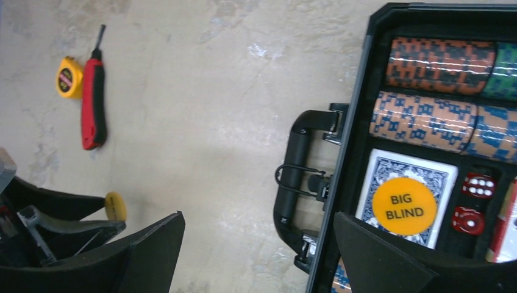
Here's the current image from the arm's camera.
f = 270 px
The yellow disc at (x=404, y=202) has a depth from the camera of 22 centimeters.
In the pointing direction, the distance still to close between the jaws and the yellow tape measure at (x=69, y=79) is 31 centimeters.
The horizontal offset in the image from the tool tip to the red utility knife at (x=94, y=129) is 25 centimeters to the left.
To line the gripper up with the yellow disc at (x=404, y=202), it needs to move 12 centimeters to the right.
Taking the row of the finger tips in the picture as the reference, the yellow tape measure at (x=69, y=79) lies above it.
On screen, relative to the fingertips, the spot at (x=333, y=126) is higher.
